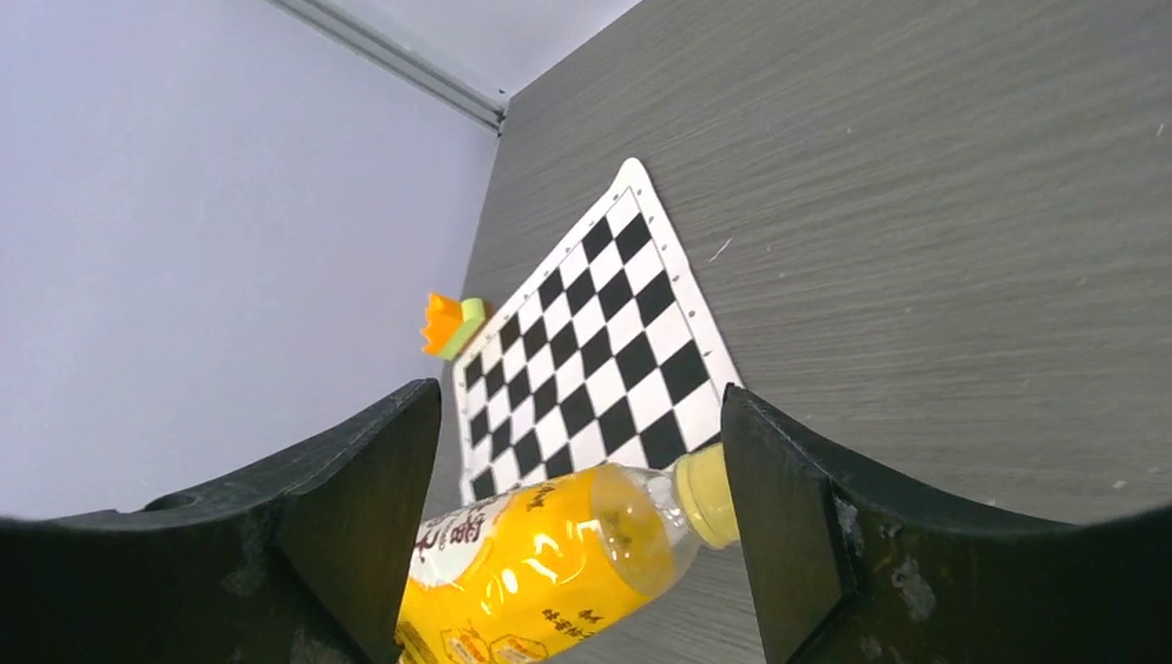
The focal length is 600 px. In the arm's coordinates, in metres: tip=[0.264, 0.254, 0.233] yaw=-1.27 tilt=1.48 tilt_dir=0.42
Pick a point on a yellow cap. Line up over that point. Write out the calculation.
Yellow cap: pixel (709, 483)
Where the gripper would land: (957, 529)
Offset right in the picture ≈ -0.012 m
Offset up in the picture ≈ -0.006 m, ignoring height (the point only appears above the landing spot because of the viewpoint)
Picture right, in the arm's axes = (cos(yaw), sin(yaw)) = (cos(-1.27), sin(-1.27)) = (0.296, -0.955)
Picture up, in the arm's axes = (-sin(yaw), cos(yaw)) = (0.955, 0.296)
Move = offset right · picture right + offset up · picture up = -0.012 · (0.296, -0.955) + (-0.006) · (0.955, 0.296) = (-0.009, 0.010) m
Goal = tip + move = (0.264, 0.254) + (-0.009, 0.010) = (0.255, 0.264) m
Length of the move = √((-0.009)² + 0.010²) = 0.013 m
Lined up before moving (within 0.02 m)? 0.013 < 0.02, so yes
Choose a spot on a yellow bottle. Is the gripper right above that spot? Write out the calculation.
Yellow bottle: pixel (543, 560)
Where the gripper would land: (957, 529)
Offset right in the picture ≈ -0.058 m
Offset up in the picture ≈ -0.026 m
Picture right, in the arm's axes = (cos(yaw), sin(yaw)) = (cos(-1.27), sin(-1.27)) = (0.296, -0.955)
Picture up, in the arm's axes = (-sin(yaw), cos(yaw)) = (0.955, 0.296)
Move = offset right · picture right + offset up · picture up = -0.058 · (0.296, -0.955) + (-0.026) · (0.955, 0.296) = (-0.042, 0.048) m
Goal = tip + move = (0.264, 0.254) + (-0.042, 0.048) = (0.222, 0.302) m
Length of the move = √((-0.042)² + 0.048²) = 0.064 m
Lined up (within 0.02 m)? 0.064 ≥ 0.02, so no
